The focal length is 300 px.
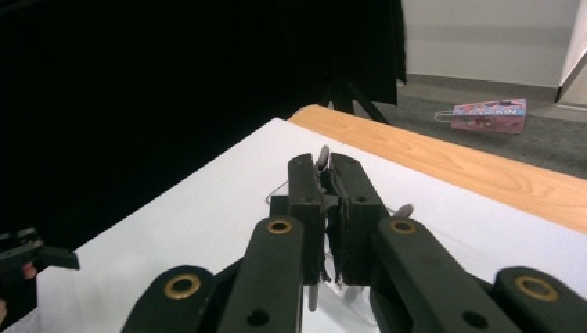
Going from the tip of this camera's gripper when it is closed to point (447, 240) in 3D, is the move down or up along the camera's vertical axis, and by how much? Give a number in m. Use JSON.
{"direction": "down", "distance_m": 0.071}

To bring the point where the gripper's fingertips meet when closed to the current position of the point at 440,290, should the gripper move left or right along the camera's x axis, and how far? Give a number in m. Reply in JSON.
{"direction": "right", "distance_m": 0.017}

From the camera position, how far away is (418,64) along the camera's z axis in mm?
1771

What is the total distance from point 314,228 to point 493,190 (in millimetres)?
388

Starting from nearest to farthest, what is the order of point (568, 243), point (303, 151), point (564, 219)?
point (568, 243)
point (564, 219)
point (303, 151)

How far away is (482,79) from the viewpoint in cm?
154.3

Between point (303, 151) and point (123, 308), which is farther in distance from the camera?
point (303, 151)

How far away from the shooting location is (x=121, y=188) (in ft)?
3.84

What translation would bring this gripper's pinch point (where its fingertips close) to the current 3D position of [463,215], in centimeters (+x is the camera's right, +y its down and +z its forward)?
(18.6, 4.7, 22.8)

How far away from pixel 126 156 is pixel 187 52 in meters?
0.46

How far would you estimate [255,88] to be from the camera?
1385mm

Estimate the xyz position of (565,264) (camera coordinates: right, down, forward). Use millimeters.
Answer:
(250, 89, 273)

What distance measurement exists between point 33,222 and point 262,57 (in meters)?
1.08

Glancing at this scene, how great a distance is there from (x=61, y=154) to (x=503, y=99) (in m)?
1.94

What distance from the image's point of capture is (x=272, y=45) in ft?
4.49

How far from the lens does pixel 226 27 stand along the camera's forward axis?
47.74 inches

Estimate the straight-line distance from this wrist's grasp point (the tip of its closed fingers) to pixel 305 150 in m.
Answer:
0.42

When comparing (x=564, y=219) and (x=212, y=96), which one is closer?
(x=564, y=219)

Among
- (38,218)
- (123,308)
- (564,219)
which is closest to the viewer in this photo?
(564,219)

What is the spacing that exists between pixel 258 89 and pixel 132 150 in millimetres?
596

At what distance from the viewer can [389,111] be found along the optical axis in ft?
5.63

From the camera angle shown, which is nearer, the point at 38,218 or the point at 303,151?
the point at 303,151

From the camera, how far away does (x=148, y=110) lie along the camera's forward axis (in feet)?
3.74

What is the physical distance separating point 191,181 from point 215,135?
815 mm

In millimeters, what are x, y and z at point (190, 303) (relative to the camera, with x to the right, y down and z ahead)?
(-18, 24, 52)

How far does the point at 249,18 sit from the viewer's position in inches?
49.59

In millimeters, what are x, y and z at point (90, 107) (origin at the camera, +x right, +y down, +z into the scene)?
(-693, -205, 1027)
